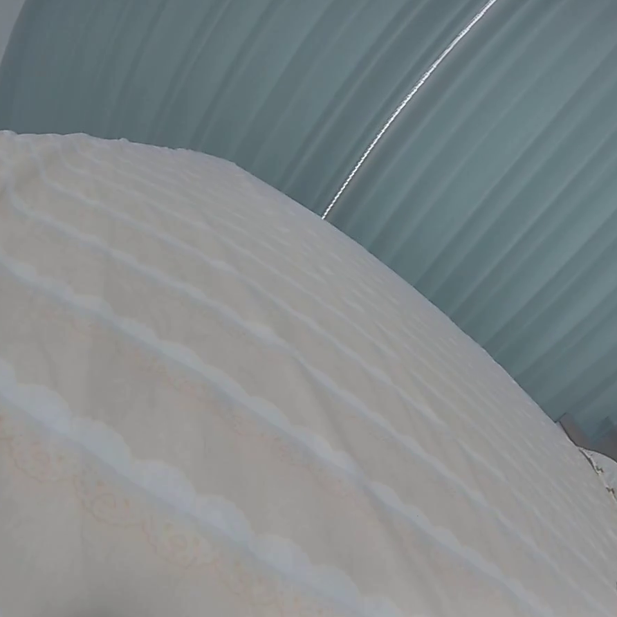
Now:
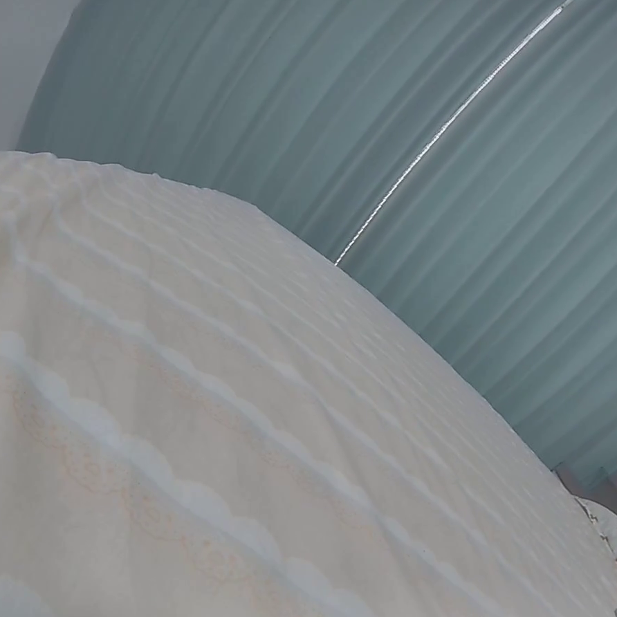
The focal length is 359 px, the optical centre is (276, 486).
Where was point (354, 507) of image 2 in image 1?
[337, 473]
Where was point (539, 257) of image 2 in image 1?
[535, 202]
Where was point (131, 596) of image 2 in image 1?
[84, 591]
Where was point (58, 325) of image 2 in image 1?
[7, 308]
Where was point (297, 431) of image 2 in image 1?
[272, 396]
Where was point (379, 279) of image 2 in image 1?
[368, 232]
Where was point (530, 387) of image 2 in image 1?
[531, 337]
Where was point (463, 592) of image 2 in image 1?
[460, 557]
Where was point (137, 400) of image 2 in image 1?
[91, 377]
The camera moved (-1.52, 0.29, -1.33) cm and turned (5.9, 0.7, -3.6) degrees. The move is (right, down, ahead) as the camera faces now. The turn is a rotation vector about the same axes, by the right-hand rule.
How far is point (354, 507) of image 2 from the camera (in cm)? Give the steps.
Match in image 1: (337, 473)
Lens distortion: small
With the camera's turn undone = (337, 473) rotated by (-5.9, -0.7, 3.6) degrees = (332, 514)
Disparity in x = 332 − 354 = -22 px
Pixels from centre = 332 − 276 = 56 px
Depth = (focal length × move right − pixels from centre × move ahead) / disparity = (359 × (-1.52) − 56 × (-1.33)) / (-22) = (-545.68 − (-74.48)) / (-22) = -471.2 / (-22) = 21.4 cm
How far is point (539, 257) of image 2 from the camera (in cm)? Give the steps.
Match in image 1: (535, 202)
Lens distortion: too large to triangulate
Depth by eye ≈ 95.8 cm
